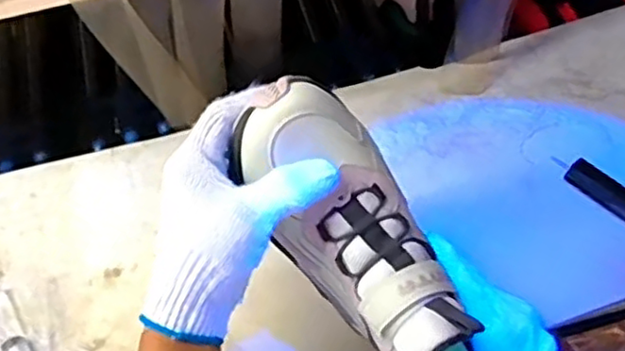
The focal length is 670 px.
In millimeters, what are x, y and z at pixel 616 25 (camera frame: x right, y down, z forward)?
(329, -162, 716)

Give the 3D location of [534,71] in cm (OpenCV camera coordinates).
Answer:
(23.5, -11.0, 69.8)

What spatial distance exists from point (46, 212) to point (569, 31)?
576mm

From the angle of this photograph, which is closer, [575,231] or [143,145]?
[575,231]

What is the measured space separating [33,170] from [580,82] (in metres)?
0.571

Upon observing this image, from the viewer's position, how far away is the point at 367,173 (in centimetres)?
44.3

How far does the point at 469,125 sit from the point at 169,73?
30.1 cm

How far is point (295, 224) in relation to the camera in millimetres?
453

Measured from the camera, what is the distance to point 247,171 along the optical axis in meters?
0.453

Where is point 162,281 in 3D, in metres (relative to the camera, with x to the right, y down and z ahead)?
(-0.091, 0.065, 0.409)

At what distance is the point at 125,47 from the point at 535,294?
1.395ft

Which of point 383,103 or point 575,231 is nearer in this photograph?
point 575,231

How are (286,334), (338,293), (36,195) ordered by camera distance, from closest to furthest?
(338,293) < (286,334) < (36,195)

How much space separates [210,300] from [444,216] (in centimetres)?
29.5

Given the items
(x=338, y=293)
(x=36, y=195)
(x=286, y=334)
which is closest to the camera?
(x=338, y=293)

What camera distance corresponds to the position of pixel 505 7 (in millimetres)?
660

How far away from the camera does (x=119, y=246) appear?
0.636 meters

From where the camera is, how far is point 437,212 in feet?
2.096

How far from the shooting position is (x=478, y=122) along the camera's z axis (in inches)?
26.50

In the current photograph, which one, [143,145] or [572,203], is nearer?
[572,203]

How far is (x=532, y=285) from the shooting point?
60.3 centimetres

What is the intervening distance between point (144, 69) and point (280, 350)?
0.280 meters

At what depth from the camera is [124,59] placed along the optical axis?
594mm
